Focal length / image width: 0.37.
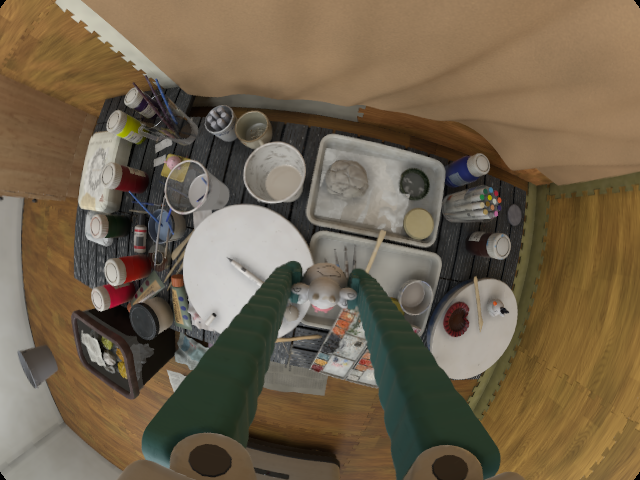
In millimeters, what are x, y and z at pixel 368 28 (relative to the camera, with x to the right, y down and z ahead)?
(69, -301, 239)

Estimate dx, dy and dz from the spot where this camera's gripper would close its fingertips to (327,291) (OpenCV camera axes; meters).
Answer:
(0.002, -0.002, -0.049)

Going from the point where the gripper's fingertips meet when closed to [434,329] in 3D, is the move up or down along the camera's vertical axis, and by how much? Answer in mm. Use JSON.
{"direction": "down", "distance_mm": 141}

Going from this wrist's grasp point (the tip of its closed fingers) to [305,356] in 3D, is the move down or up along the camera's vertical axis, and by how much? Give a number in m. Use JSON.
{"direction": "down", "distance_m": 0.223}

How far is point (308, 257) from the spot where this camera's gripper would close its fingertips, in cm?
15.9

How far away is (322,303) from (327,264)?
5.2 centimetres

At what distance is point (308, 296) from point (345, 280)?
1.95 inches

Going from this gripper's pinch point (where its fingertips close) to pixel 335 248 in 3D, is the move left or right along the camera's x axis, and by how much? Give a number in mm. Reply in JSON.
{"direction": "right", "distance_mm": 27}

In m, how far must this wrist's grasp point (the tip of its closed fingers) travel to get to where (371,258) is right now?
0.213

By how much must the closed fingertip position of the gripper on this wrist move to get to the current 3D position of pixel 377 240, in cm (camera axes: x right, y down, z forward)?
(11.1, -5.5, 17.7)

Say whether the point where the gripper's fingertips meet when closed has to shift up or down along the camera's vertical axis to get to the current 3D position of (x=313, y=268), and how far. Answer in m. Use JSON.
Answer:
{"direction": "up", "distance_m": 0.022}

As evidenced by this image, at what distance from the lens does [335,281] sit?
26.8 cm

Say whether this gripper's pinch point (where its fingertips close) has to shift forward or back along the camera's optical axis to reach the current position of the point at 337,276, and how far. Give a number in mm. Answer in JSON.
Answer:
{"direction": "back", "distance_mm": 27}

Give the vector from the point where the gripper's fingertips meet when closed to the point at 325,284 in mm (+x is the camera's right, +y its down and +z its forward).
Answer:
(0, -8, -45)

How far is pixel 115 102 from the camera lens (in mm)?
505

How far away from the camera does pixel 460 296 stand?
449 millimetres

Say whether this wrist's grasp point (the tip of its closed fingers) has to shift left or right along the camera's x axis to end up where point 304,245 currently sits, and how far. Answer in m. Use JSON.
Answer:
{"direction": "left", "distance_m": 0.035}

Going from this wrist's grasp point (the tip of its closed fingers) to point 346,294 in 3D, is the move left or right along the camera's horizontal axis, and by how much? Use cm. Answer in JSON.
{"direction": "right", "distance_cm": 2.3}

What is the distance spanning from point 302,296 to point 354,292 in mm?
66

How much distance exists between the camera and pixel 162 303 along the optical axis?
1.648 ft
